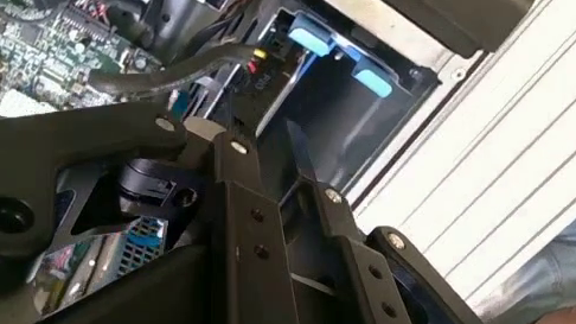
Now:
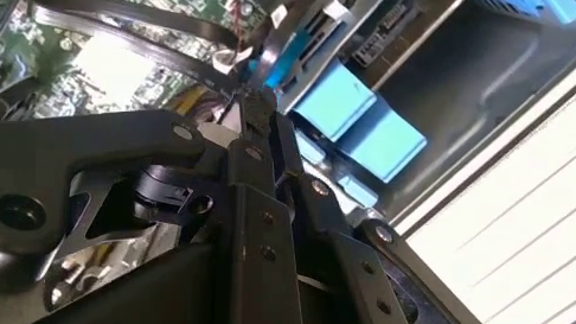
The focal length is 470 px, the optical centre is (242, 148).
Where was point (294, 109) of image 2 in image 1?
hidden
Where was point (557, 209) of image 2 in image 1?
[469, 192]
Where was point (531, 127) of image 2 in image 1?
[369, 189]
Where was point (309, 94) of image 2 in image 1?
hidden
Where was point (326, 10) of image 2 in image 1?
[198, 80]
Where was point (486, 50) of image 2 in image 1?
[350, 93]
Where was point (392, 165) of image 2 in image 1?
hidden
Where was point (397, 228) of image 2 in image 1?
hidden
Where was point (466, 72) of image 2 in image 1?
[335, 116]
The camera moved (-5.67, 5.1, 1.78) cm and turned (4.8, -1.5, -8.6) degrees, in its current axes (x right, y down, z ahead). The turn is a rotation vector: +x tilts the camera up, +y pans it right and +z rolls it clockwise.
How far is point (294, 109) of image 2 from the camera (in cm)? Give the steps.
In image 1: hidden, so can't triangulate
Depth by eye ≈ 19.8 cm
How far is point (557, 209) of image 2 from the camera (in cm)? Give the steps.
In image 1: (469, 192)
Lens distortion: small
With the camera's turn undone = (469, 192) rotated by (-4.8, 1.5, 8.6) degrees = (475, 268)
Parallax in x = 475 - 557 = -82 px
Pixels from centre = 475 - 242 = 233 px
Depth = (focal length * move right - pixels from centre * move ahead) / parallax = (470 * (-5.67) - 233 * 1.78) / (-82) = (-2664.9 - 414.74) / (-82) = -3079.64 / (-82) = 37.6 cm
